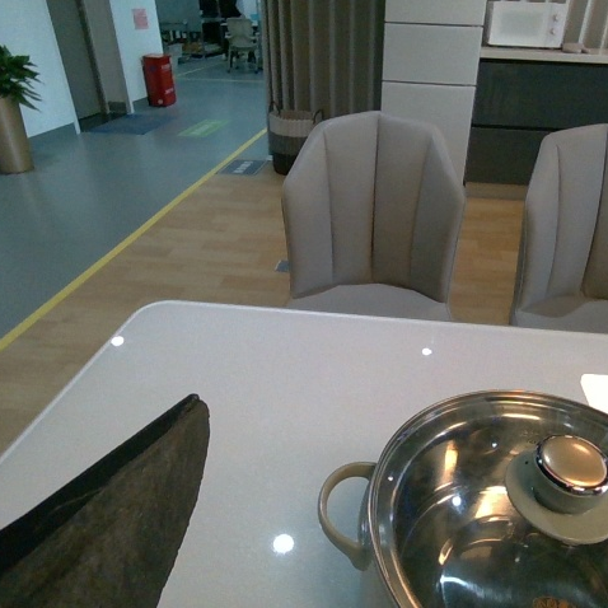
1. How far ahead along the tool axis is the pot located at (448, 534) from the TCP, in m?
0.186 metres.
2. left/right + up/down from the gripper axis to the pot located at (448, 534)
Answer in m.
Right 0.056 metres and down 0.293 metres.
